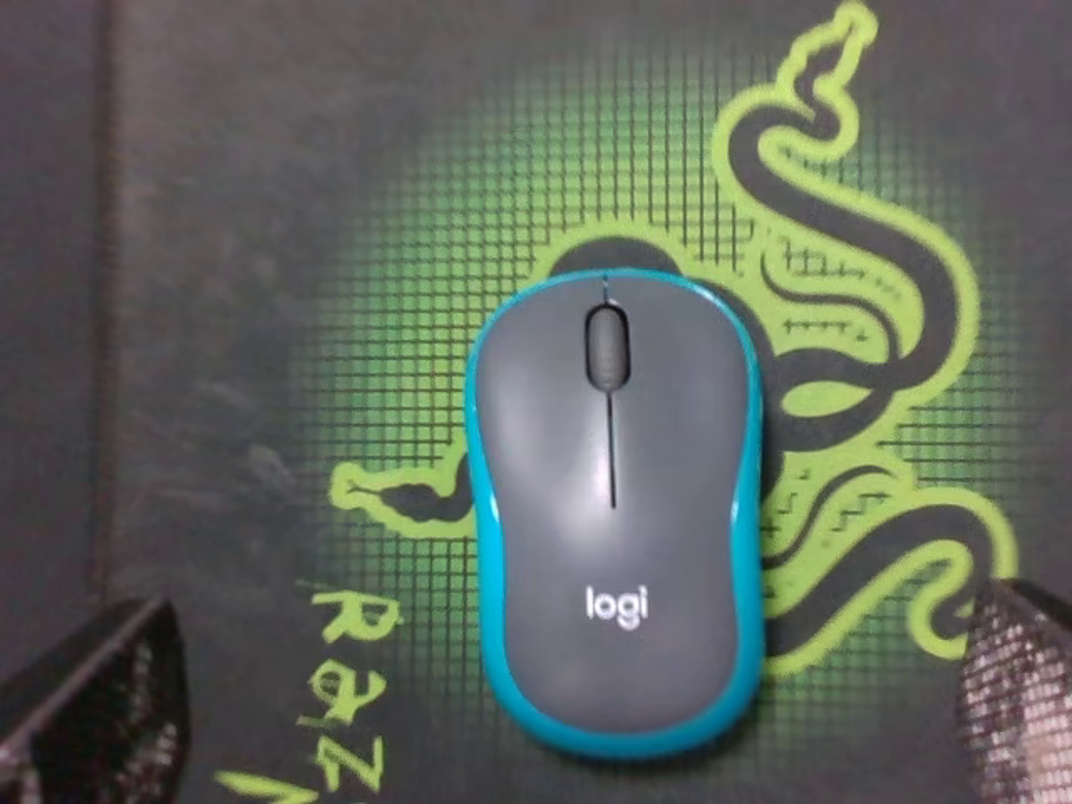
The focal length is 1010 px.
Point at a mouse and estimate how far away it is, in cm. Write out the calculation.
Position in the image: (615, 394)
Edge pixels: (611, 268), (617, 759)
Apparent span = sqrt((617 - 611)**2 + (759 - 268)**2) = 491 px
Physical span ~ 9.2 cm
Depth = focal length * physical span / apparent span = 1010 * 9.2 / 491 = 18.9 cm
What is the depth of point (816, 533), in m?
0.207
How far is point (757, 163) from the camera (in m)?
0.213
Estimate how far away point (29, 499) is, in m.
0.223
